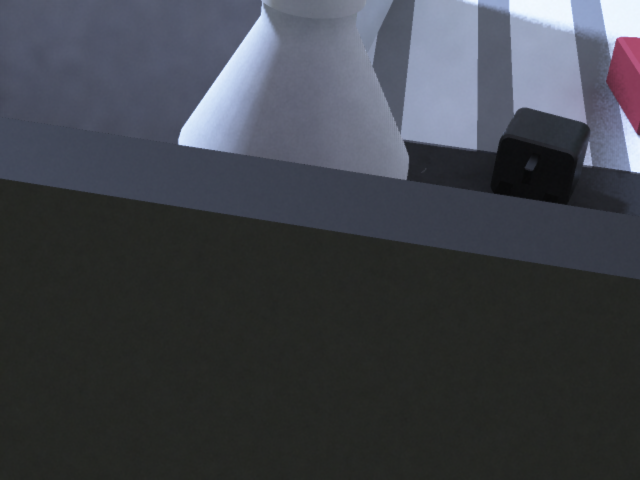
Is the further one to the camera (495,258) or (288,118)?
(288,118)

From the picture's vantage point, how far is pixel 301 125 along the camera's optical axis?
37.1 cm

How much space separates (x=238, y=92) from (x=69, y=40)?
0.940 feet

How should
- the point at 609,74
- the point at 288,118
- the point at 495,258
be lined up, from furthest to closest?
the point at 609,74, the point at 288,118, the point at 495,258

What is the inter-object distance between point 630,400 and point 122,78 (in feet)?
1.464

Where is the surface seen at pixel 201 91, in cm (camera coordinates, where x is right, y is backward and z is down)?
(-5.5, -64.1, -6.8)

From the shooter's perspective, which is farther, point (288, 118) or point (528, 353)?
point (288, 118)

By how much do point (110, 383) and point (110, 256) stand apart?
0.090ft

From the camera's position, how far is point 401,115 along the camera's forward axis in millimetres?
722

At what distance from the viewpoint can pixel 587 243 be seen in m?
0.232

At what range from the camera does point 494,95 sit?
0.753m

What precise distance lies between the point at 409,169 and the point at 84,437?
1.427ft

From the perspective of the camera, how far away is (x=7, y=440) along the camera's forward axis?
0.855ft

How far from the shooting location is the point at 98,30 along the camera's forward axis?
0.637 metres

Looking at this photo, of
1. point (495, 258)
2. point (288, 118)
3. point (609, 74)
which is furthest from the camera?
point (609, 74)

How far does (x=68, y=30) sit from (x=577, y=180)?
251 millimetres

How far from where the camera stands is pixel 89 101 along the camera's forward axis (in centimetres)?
65.7

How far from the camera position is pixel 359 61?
37.8cm

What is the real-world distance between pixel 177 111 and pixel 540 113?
173 millimetres

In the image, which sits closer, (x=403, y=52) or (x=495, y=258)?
(x=495, y=258)

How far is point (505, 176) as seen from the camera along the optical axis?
0.658 metres

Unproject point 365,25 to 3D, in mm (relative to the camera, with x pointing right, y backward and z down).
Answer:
(24, -747, -115)

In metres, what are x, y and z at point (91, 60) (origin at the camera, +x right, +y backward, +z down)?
(-0.106, -0.646, -0.083)
